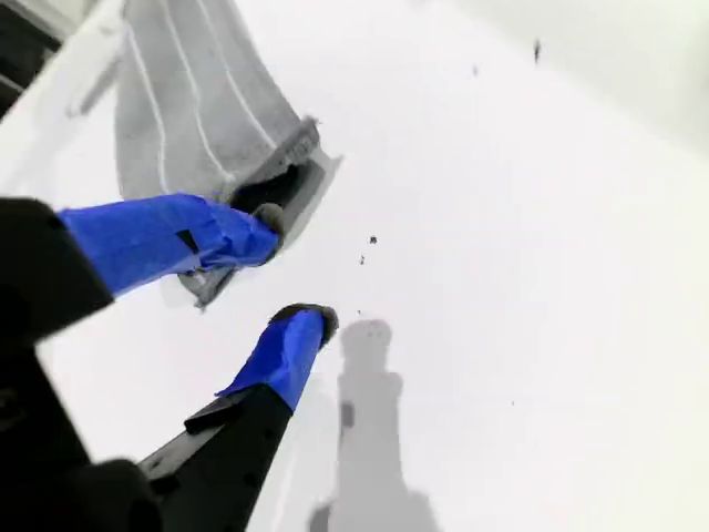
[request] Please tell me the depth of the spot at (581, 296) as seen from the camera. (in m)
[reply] 0.13
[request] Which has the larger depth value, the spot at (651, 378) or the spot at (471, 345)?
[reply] spot at (471, 345)
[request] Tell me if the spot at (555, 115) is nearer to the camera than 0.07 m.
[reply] no
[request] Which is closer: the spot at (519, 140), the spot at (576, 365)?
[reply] spot at (576, 365)
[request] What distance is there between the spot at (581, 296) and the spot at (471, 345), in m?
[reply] 0.03
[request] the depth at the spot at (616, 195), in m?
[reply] 0.13
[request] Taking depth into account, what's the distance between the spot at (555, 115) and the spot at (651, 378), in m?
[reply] 0.08
